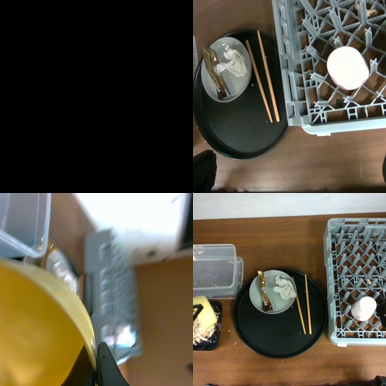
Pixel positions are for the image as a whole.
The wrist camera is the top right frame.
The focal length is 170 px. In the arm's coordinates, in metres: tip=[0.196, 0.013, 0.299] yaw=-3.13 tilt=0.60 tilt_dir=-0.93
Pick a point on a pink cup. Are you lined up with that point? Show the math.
Pink cup: pixel (347, 67)
Going straight down, the gripper lands at: (351, 118)
Error right in the image: about 0.003 m
Error up in the image: about 0.090 m
Image right, in the arm's axes = (cos(yaw), sin(yaw)) = (cos(-3.13), sin(-3.13)) = (-1.000, -0.012)
Image up, in the arm's axes = (-sin(yaw), cos(yaw)) = (0.012, -1.000)
Move = error right * image right + error up * image up = 0.003 * (-1.000, -0.012) + 0.090 * (0.012, -1.000) = (-0.002, -0.090) m
Target = tip + move = (0.196, 0.013) + (-0.002, -0.090) = (0.194, -0.077) m
Distance to move = sqrt((-0.002)^2 + (-0.090)^2) = 0.090 m
Lined up (within 0.02 m)? 0.090 >= 0.02, so no
